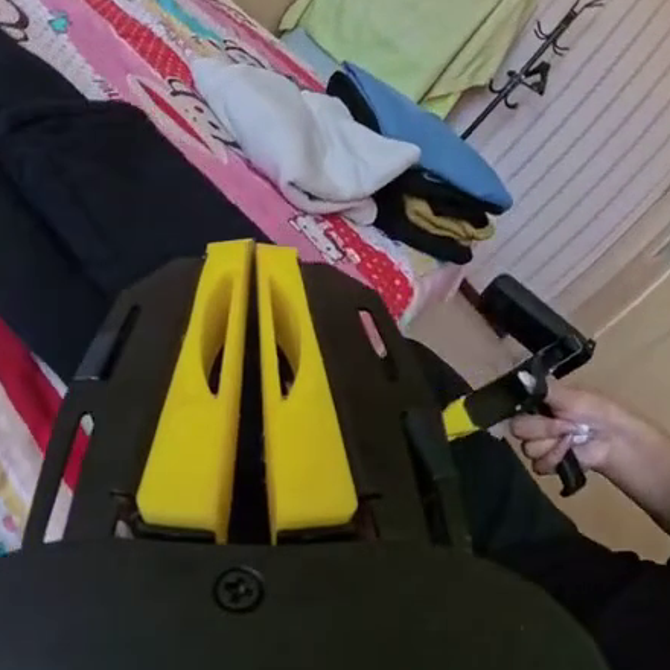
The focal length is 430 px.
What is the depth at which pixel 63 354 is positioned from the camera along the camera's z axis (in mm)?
164

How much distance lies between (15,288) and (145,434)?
0.475ft

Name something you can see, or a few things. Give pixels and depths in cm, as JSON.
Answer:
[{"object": "black long pants", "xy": [9, 165], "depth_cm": 16.8}]

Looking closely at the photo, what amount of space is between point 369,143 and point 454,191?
0.141 metres

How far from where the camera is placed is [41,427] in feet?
0.480

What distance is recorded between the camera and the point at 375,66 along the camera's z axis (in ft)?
5.592

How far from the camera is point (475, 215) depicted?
2.028ft

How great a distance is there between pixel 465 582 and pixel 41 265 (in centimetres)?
20.5

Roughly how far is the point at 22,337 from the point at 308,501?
0.160 meters

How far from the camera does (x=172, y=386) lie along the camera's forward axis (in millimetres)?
78

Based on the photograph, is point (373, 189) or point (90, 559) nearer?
point (90, 559)

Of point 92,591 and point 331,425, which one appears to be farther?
point 331,425

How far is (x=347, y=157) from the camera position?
1.623 ft

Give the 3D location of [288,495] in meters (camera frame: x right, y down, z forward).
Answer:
(-0.007, 0.027, 0.068)

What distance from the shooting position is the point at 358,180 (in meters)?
0.488

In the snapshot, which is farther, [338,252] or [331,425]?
[338,252]

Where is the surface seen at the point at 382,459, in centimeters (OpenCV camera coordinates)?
(0.9, 2.2, 7.6)

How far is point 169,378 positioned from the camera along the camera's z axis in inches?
3.12
